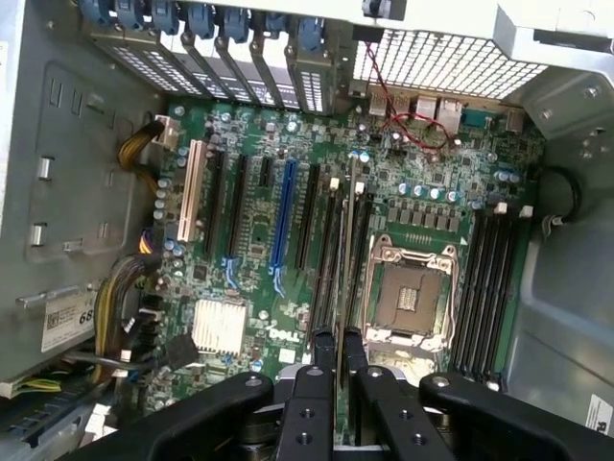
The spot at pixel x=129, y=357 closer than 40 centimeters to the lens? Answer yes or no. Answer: yes
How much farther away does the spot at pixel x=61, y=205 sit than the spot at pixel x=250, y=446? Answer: ~13.2 centimeters
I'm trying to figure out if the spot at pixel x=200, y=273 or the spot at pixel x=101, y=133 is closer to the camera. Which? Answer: the spot at pixel x=101, y=133
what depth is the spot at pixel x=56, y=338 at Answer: ~24.5 centimeters
